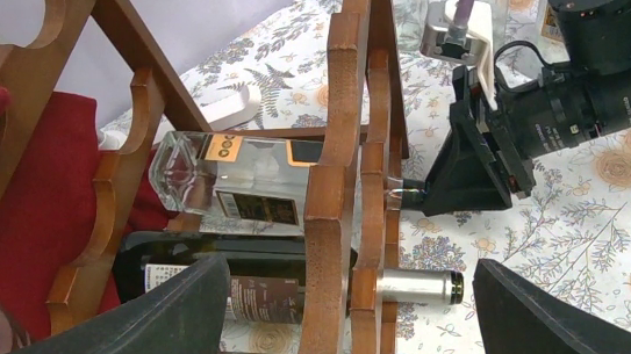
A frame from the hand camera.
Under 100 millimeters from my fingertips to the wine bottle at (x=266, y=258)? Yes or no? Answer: No.
